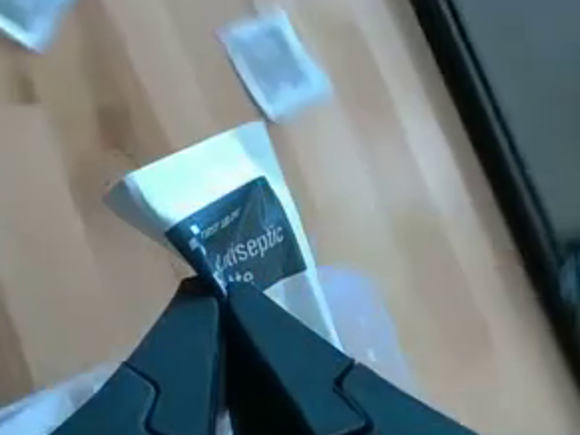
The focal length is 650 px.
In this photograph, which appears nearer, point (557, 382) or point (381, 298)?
point (381, 298)

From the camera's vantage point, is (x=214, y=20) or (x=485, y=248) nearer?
(x=214, y=20)

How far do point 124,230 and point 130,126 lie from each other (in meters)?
0.053

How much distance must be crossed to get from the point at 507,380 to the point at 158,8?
0.298 metres

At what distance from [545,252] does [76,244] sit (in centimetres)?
30.0

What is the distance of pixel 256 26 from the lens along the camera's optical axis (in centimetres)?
37.5

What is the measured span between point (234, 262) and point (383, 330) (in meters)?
0.272

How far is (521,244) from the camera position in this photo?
45.1 centimetres

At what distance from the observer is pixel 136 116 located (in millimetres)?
319

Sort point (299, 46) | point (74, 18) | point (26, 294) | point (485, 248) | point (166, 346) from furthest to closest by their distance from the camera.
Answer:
point (485, 248), point (299, 46), point (74, 18), point (26, 294), point (166, 346)

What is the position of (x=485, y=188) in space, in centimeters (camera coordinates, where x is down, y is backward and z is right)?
(-1.9, -45.2, 12.4)

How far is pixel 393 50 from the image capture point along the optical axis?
0.437 metres

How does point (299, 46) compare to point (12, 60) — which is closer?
point (12, 60)

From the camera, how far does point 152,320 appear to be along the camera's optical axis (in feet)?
0.980

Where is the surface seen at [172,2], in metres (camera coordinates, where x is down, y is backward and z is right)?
(-0.117, -0.348, -0.064)

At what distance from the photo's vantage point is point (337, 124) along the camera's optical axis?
0.394m

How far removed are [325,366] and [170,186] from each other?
1.84 inches

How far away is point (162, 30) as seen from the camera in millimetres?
340

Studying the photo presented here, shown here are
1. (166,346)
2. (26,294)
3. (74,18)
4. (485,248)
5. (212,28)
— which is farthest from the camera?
(485,248)

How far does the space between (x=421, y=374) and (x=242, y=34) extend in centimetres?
21.5

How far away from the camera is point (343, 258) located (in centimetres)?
37.1

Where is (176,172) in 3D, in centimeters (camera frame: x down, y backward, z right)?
(-0.8, -11.3, -2.0)

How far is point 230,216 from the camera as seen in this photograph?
0.374ft
